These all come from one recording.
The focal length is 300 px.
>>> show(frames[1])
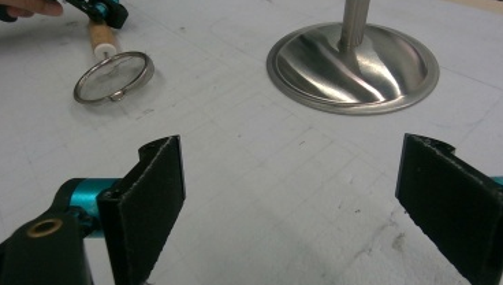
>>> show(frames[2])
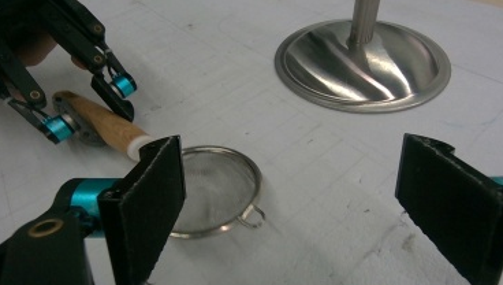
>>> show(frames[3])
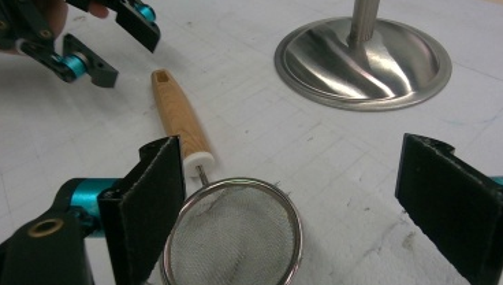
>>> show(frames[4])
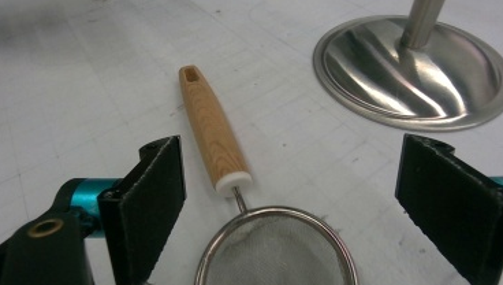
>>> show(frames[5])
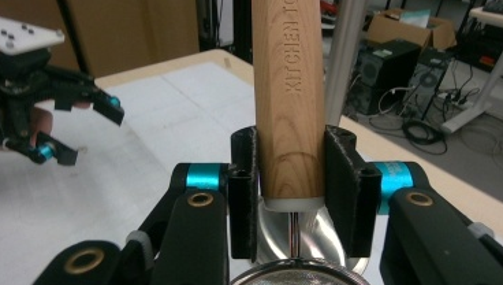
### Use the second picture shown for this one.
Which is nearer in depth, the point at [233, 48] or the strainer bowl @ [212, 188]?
the strainer bowl @ [212, 188]

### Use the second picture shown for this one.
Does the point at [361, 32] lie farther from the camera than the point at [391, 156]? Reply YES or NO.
YES

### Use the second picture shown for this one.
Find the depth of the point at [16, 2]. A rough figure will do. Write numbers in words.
one hundred eighty-two millimetres

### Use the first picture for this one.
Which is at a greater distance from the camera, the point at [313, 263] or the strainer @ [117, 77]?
the strainer @ [117, 77]

